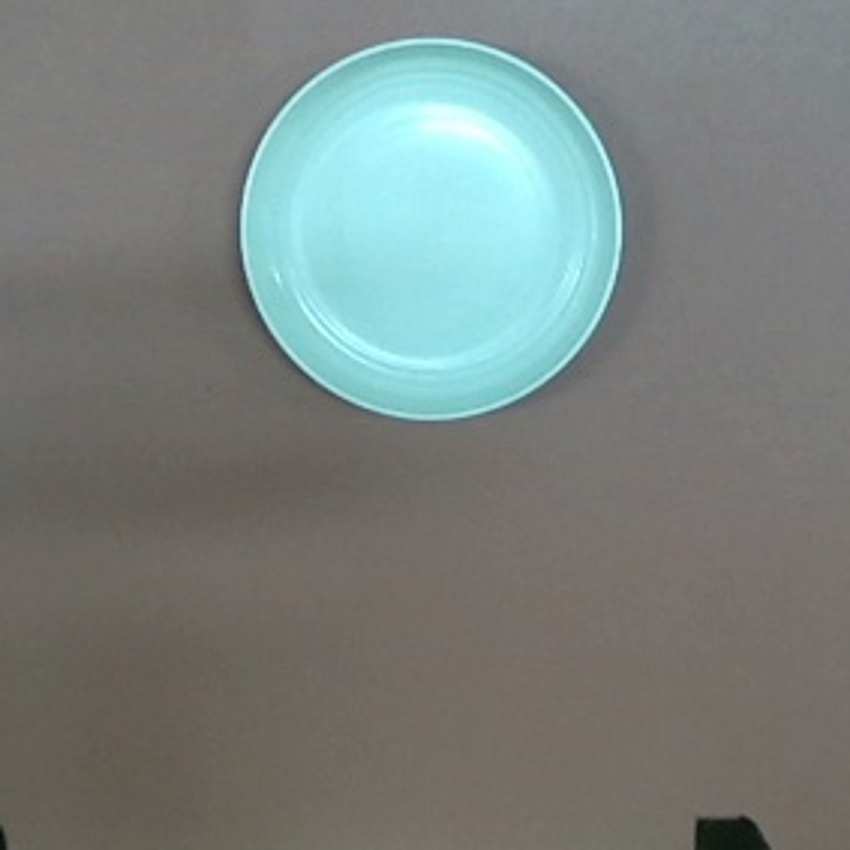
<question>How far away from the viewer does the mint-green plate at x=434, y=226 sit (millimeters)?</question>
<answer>621 mm</answer>
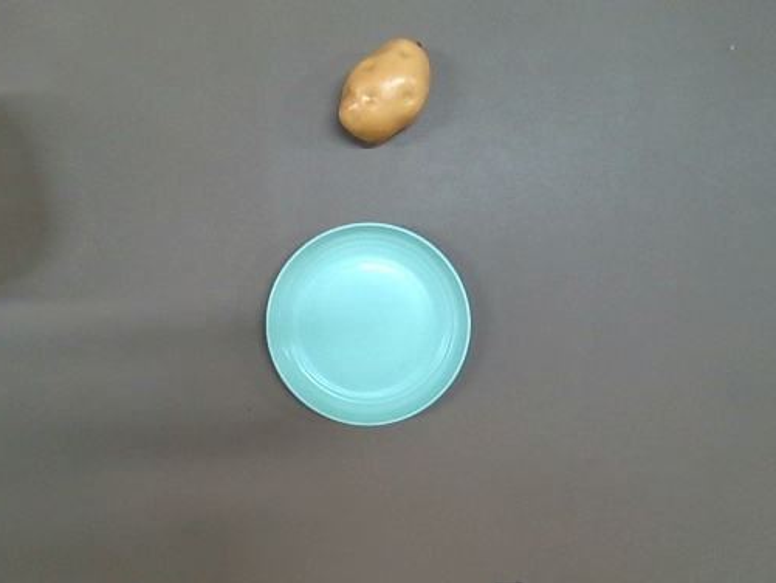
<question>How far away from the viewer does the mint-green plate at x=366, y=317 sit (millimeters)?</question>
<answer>595 mm</answer>
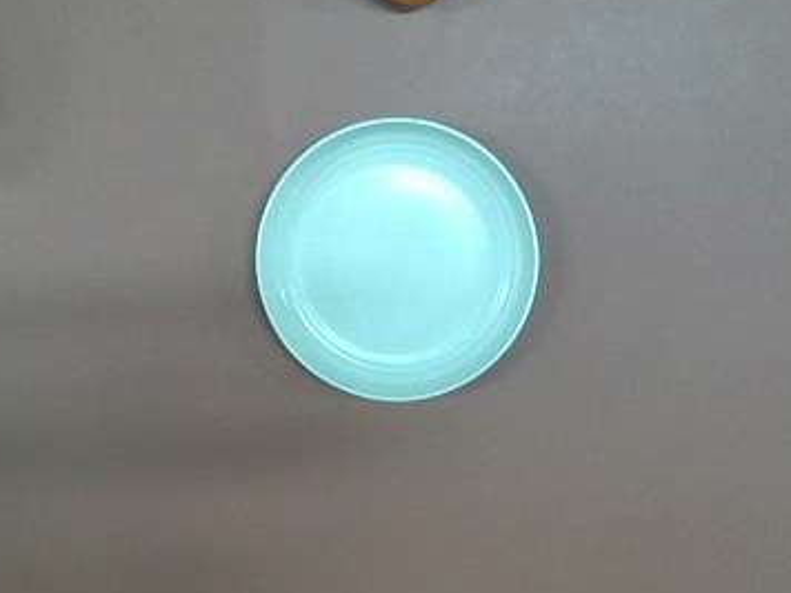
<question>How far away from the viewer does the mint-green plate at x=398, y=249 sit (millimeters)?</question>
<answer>617 mm</answer>
